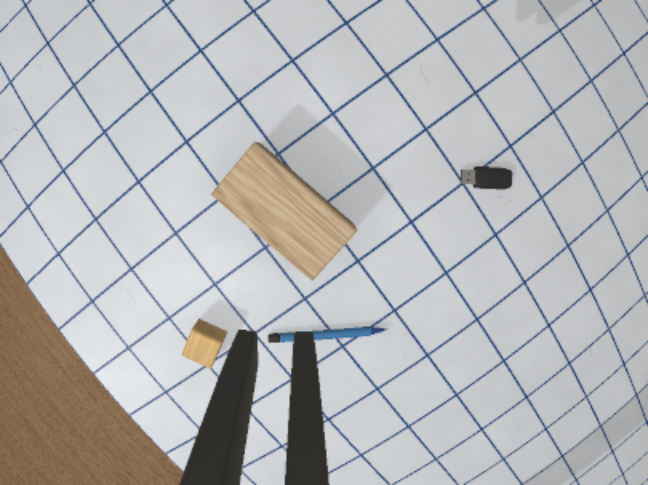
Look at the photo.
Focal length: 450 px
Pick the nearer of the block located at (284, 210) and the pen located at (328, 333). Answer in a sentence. The block is closest.
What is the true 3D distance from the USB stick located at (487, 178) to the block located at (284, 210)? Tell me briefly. Roughly 172 millimetres in a straight line.
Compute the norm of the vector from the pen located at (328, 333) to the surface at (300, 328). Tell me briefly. About 26 millimetres, straight-line.
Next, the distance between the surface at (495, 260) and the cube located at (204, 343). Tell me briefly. About 261 millimetres apart.
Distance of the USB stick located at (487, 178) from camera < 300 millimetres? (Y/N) N
